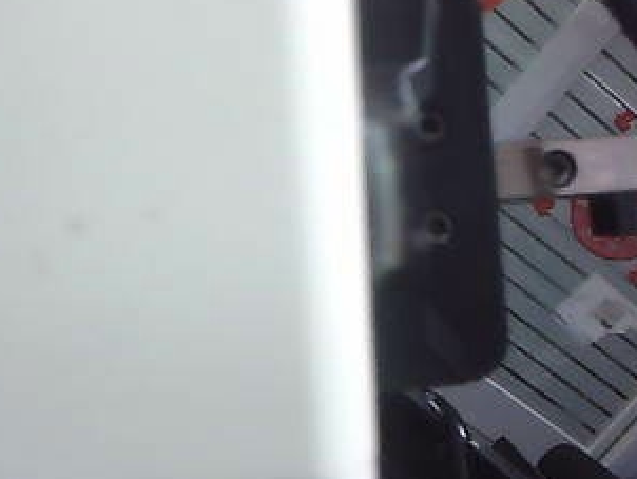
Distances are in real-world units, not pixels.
The direct distance between pixel x=597, y=357 and pixel x=610, y=277 works out to 18 centimeters.
Pixel x=498, y=15 has a depth from the camera of 180 centimeters.
Measured from the camera, pixel x=597, y=357 is 213 centimeters away.
Pixel x=610, y=277 appears at a camera distance of 207 centimeters.
